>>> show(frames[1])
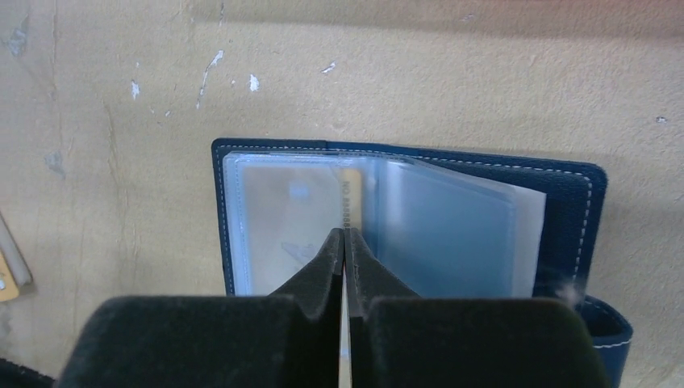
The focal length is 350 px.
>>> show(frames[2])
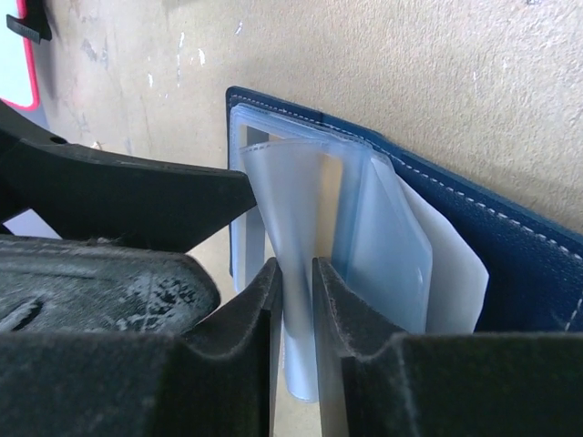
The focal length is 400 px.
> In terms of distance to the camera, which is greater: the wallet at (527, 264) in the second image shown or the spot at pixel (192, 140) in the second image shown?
the spot at pixel (192, 140) in the second image shown
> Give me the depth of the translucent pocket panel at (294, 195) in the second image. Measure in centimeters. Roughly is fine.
14cm
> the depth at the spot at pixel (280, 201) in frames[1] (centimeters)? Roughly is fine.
16cm
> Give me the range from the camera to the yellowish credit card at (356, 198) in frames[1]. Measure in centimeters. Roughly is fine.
15cm
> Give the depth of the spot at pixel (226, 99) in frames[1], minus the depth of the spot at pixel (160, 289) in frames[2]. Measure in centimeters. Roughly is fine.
8cm
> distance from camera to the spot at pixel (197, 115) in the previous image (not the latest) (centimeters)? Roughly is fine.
17cm
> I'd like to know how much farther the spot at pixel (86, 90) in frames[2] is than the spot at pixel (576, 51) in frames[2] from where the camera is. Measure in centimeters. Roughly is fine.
29cm
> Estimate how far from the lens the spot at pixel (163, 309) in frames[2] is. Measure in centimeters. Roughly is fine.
8cm
